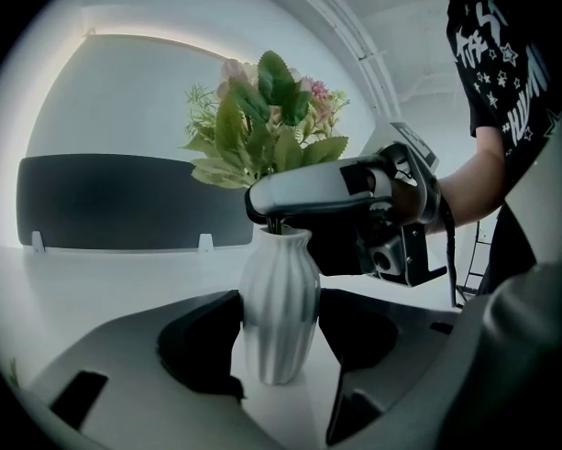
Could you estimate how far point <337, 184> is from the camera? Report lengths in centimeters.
Around 7.9 cm.
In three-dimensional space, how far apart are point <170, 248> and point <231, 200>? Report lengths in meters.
Somewhere around 0.217 m.
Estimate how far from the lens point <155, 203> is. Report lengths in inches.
Around 10.4 in.
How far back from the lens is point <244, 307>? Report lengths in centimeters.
Roughly 7.6 cm from the viewpoint.
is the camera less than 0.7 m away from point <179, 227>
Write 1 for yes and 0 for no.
1
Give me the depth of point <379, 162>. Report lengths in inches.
Estimated at 3.3 in.
